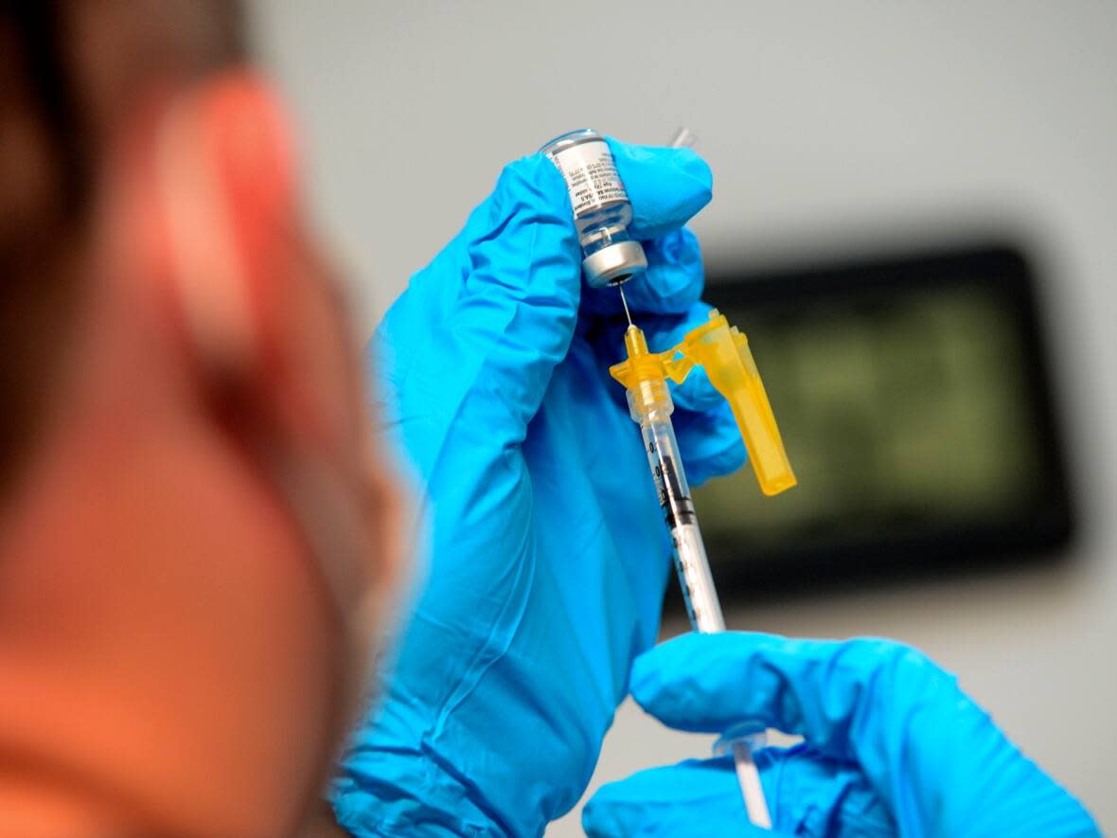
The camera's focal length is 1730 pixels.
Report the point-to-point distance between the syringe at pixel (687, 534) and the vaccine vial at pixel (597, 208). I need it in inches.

2.8 in

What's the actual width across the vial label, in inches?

0.5 in

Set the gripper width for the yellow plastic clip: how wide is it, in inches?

0.4 in

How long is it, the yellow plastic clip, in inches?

1.8 in

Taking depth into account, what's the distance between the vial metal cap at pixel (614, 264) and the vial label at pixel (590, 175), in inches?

0.8 in

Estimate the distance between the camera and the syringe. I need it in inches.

14.1 in

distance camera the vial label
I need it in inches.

14.2 in

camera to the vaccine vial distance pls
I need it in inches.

14.2 in

